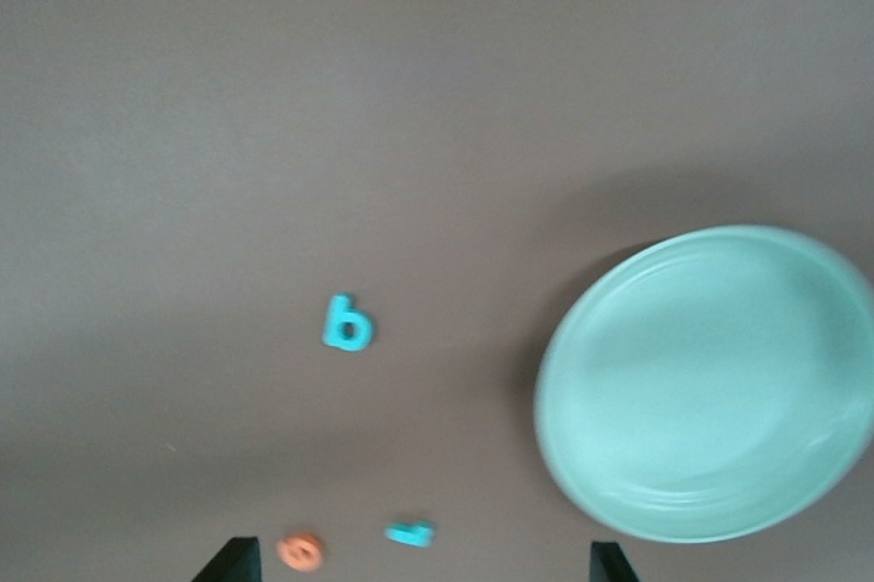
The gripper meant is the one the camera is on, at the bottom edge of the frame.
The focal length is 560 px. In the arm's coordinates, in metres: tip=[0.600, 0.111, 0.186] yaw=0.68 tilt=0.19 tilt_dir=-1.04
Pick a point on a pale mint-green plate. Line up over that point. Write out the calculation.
Pale mint-green plate: at (715, 385)
Where the gripper would land: (454, 355)
Offset right in the image ≈ 0.161 m
Offset up in the image ≈ -0.021 m
Image right, in the arm's axes = (cos(yaw), sin(yaw)) = (cos(0.68), sin(0.68)) = (0.778, 0.629)
Image up, in the arm's axes = (-sin(yaw), cos(yaw)) = (-0.629, 0.778)
Move = offset right × image right + offset up × image up = 0.161 × (0.778, 0.629) + (-0.021) × (-0.629, 0.778) = (0.138, 0.085) m
Goal = tip + move = (0.600, 0.111) + (0.138, 0.085) = (0.738, 0.196) m
Distance to move = √(0.138² + 0.085²) = 0.162 m
Lined up before moving (within 0.02 m)? 0.162 ≥ 0.02, so no
